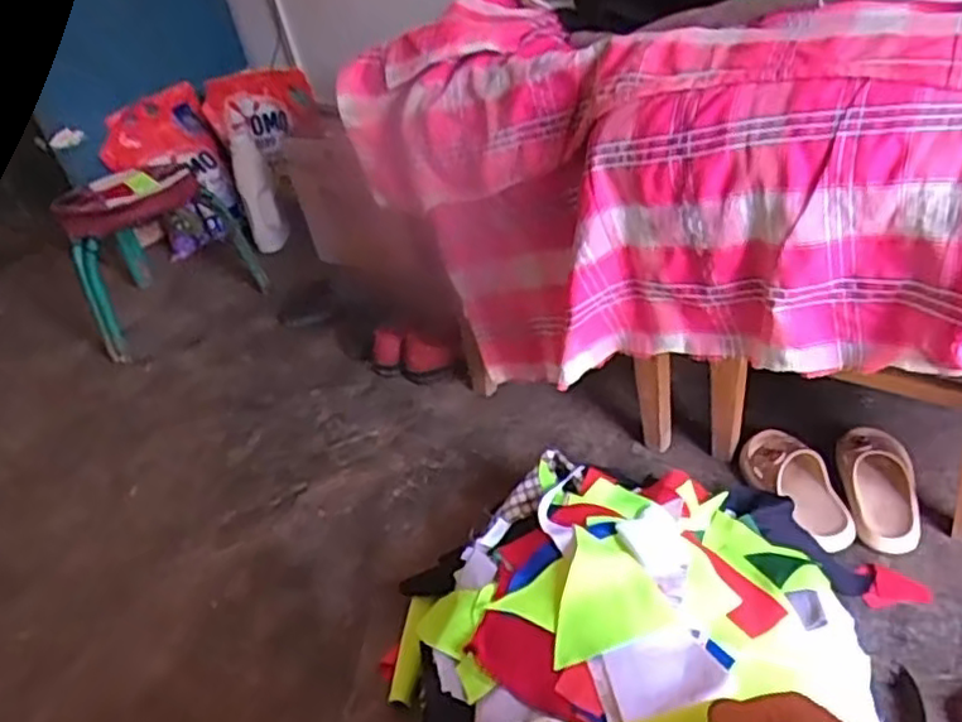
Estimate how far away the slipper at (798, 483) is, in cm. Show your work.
Edges: (747, 440), (857, 537)
Physical size across the line of sight ≈ 20.8 cm
Apparent size = sqrt((857 - 747)^2 + (537 - 440)^2) = 147 px
Focal length ≈ 790 px
Distance = focal length * physical size / apparent size = 790 * 20.8 / 147 = 111.8 cm
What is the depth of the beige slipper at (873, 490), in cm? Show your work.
Edges: (862, 426), (902, 555)
Physical size across the line of sight ≈ 19.0 cm
Apparent size = sqrt((902 - 862)^2 + (555 - 426)^2) = 135 px
Distance = focal length * physical size / apparent size = 790 * 19.0 / 135 = 111.2 cm
